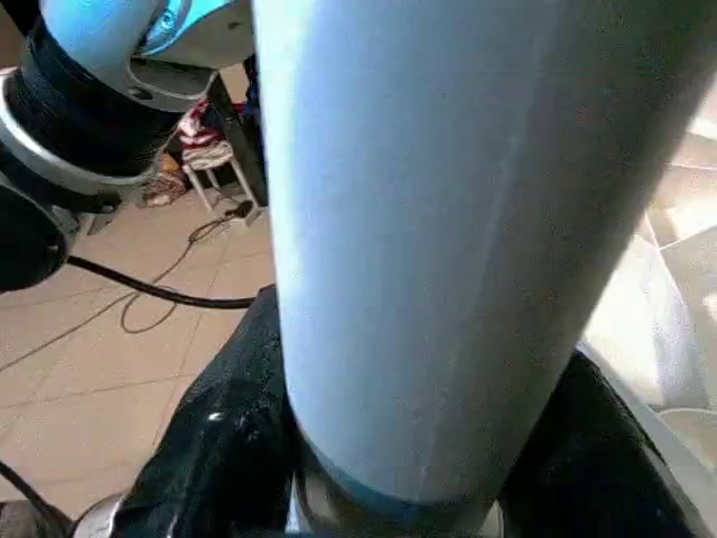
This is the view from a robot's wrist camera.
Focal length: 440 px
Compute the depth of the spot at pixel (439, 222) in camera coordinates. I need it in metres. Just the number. 0.044
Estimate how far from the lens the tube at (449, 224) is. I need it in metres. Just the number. 0.044
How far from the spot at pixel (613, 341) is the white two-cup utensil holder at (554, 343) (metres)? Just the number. can't see any white two-cup utensil holder
